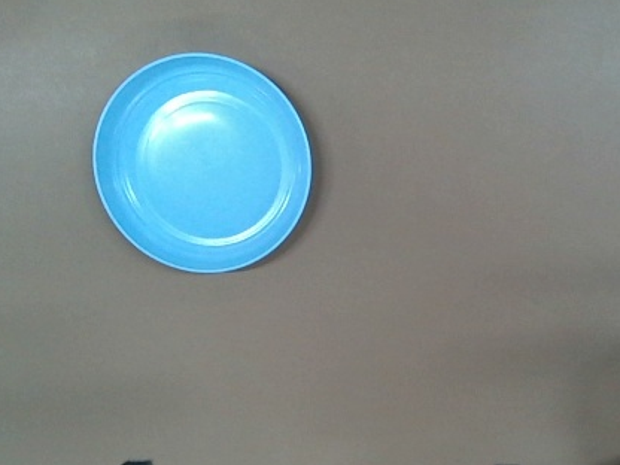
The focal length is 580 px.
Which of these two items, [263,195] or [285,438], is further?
[285,438]

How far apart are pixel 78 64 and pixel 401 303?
379 mm

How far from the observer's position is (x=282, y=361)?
59.1 centimetres

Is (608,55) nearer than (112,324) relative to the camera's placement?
Yes

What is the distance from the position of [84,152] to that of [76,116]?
0.109 feet

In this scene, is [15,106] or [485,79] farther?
[15,106]

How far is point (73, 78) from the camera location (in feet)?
1.860

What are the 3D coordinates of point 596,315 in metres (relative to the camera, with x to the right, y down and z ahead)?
(0.293, 0.084, 0.559)

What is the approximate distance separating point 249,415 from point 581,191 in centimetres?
40.7

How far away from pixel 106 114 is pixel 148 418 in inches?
12.14

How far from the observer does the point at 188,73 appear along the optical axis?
54.7 cm

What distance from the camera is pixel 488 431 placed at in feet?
1.920

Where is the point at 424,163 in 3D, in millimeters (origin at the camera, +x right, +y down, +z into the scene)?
(110, -66, 552)

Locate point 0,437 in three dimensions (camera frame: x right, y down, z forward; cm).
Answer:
(-32.5, 21.8, 62.7)

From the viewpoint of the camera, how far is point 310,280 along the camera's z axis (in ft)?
1.893

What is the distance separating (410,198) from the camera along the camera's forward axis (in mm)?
558

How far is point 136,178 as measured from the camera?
571mm

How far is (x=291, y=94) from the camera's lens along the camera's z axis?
1.815 feet

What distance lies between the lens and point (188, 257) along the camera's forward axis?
0.574m

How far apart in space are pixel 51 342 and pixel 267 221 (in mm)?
257

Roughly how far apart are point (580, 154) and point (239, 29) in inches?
13.49
